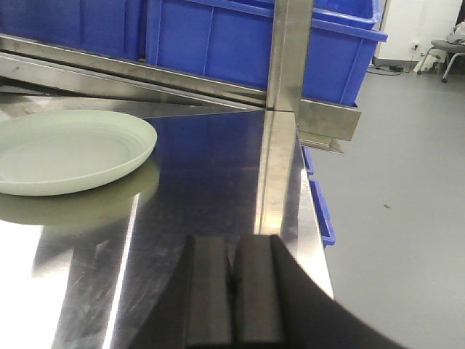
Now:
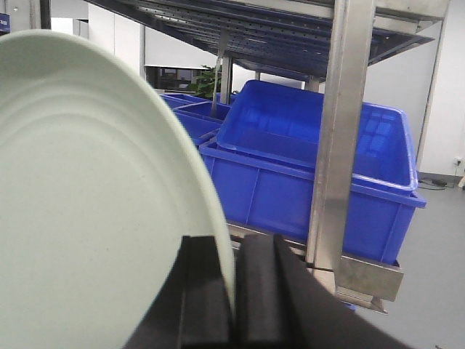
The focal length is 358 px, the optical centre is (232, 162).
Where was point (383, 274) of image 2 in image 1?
[341, 114]
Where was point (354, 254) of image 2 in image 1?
[314, 97]
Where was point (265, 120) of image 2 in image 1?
out of view
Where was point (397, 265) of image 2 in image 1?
[355, 106]
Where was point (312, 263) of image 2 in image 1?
[273, 107]
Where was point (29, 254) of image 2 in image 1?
out of view
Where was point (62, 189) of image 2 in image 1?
out of view
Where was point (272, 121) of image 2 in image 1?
out of view
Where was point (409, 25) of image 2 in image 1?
out of view
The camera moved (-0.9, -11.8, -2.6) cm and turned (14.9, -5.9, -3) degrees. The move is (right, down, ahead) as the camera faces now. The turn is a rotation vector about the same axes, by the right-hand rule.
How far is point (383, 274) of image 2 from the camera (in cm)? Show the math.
In image 1: (341, 114)
Lens distortion: small
Corrected for the turn = (341, 114) rotated by (-14.9, 5.9, 3) degrees = (383, 215)
Shift in y = 215 - 274 = -59 px
Pixels from centre = 215 - 162 = 53 px
Depth = (focal length * move down - pixels from centre * move ahead) / shift = (358 * (-11.8) - 53 * (-2.6)) / (-59) = (-4224.4 - (-137.8)) / (-59) = -4086.6 / (-59) = 69.3 cm
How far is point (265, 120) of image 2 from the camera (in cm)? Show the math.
In image 1: out of view, so can't triangulate
Depth ~ 102.7 cm
